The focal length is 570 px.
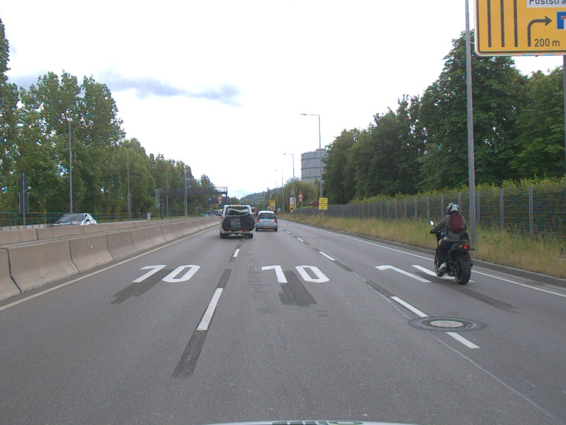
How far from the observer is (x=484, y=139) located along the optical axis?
1556 inches

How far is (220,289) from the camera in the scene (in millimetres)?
11277

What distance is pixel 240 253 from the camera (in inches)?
830

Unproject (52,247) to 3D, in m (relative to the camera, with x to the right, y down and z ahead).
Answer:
(-5.06, 0.73, 12.56)

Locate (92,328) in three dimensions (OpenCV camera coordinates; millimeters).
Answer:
(-2500, 1451, 7540)

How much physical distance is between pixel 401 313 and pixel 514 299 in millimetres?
2591

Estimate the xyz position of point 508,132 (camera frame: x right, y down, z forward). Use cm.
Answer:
(1593, -538, 4010)

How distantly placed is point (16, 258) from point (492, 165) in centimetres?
3601

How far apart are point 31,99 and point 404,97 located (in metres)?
48.7

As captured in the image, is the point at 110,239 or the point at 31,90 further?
the point at 31,90

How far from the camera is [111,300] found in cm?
992

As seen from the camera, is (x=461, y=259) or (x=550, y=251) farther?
(x=550, y=251)

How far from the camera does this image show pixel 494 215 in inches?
1003

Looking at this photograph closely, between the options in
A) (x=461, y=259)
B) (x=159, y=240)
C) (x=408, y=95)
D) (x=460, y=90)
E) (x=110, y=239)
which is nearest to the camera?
(x=461, y=259)

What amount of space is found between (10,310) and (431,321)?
6.36 meters

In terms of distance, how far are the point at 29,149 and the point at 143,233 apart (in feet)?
160

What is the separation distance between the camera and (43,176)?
64592mm

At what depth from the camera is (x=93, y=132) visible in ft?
262

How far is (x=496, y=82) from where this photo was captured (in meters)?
40.5

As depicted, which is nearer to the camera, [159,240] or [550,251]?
[550,251]

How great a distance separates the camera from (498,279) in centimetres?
1299

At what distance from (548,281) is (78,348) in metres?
10.2

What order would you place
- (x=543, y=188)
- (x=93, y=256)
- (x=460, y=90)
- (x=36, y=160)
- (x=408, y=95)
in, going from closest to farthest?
(x=93, y=256) < (x=543, y=188) < (x=460, y=90) < (x=36, y=160) < (x=408, y=95)
